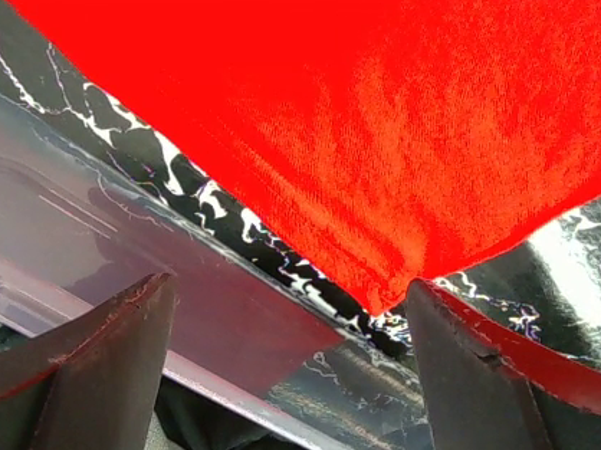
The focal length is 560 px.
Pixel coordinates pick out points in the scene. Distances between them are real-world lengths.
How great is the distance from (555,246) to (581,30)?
0.319 feet

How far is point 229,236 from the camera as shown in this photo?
0.799 ft

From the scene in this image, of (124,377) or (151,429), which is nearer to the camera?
(124,377)

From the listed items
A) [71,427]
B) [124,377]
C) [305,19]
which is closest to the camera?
[71,427]

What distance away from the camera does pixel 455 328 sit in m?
0.11

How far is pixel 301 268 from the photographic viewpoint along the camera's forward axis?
10.03 inches

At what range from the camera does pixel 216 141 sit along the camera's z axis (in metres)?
0.21

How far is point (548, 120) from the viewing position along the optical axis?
0.20 m

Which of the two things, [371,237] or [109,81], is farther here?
[371,237]

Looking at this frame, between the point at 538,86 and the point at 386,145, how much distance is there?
0.06 meters

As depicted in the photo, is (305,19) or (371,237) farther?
(371,237)

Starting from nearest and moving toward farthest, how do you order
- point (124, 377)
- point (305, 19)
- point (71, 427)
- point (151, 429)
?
point (71, 427) < point (124, 377) < point (305, 19) < point (151, 429)

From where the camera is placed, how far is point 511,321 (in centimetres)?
27.4

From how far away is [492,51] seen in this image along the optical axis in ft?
0.59

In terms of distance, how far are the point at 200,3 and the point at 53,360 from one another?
125mm

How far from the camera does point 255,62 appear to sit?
0.18m

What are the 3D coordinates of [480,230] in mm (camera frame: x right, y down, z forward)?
(74, 2, 231)

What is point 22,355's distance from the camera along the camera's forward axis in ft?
0.29

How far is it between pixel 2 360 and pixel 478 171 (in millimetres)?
175

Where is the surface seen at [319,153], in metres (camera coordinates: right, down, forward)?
(0.007, -0.027, 0.210)

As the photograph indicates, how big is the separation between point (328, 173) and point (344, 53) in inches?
1.94

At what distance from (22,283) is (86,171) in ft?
0.29

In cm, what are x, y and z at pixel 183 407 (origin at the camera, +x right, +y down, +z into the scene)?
(-4.6, 7.1, 21.8)
